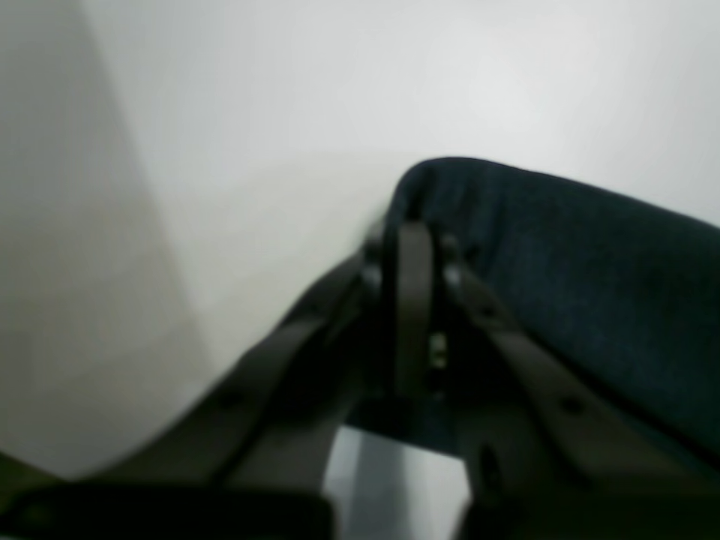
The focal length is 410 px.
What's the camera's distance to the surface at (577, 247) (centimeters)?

The surface at (577, 247) sits about 11.6 cm away.

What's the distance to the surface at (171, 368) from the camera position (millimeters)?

134 mm.

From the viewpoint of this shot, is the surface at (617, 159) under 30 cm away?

yep

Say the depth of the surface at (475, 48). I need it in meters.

The surface at (475, 48) sits about 0.117 m away.

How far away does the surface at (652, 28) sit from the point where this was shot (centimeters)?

It's 11.1 cm away.

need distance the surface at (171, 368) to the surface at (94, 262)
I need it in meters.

~0.041 m

